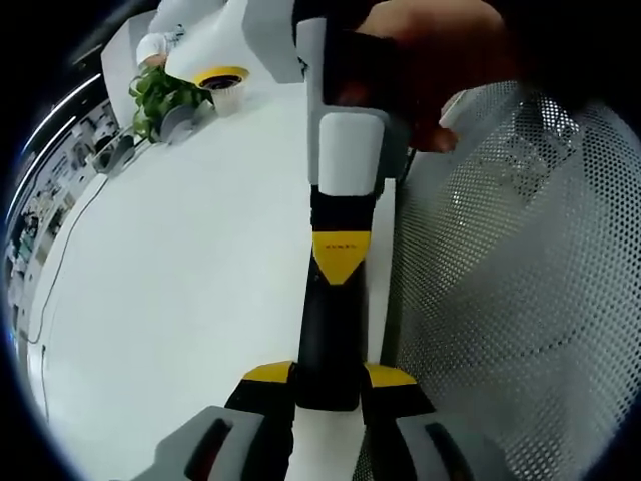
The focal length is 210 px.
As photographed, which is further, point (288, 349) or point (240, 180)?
point (240, 180)

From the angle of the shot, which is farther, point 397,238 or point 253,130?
point 253,130

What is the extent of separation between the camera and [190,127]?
0.364 meters

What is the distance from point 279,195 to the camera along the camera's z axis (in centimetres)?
21.0

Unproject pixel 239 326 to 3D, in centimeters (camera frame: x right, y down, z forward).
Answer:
(-6.6, 5.1, 13.8)

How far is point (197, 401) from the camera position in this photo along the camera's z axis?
104 mm

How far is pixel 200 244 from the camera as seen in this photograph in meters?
0.179

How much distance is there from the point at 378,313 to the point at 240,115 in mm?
502

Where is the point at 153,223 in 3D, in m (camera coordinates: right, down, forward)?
(-0.229, -0.042, 0.200)

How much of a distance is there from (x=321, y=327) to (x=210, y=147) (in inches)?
14.19

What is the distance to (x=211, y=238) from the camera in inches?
7.17

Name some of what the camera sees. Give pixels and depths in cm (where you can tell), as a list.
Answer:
- white table [180, 301]: 14.7 cm
- yellow-rimmed white cup [222, 80]
- dark cable [65, 246]
- green plant [160, 95]
- long black remote control [329, 321]: 11.8 cm
- white mesh chair [521, 281]

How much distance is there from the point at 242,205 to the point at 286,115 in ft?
0.890

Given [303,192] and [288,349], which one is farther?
[303,192]

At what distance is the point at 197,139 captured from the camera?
32.9 centimetres

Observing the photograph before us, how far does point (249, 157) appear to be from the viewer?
259 mm

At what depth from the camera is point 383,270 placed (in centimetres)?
15.7

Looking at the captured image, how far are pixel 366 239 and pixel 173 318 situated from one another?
0.552 ft
